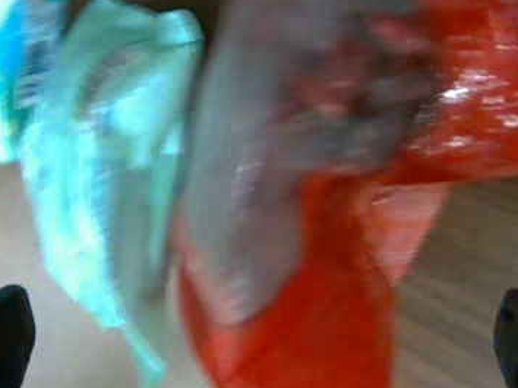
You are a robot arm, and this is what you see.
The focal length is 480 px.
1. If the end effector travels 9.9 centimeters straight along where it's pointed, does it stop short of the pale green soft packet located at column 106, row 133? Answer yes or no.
no
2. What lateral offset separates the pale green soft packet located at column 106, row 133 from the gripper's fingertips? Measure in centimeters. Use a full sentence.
The sideways correction needed to align the end effector with the pale green soft packet located at column 106, row 133 is 4.5 centimeters to the left.
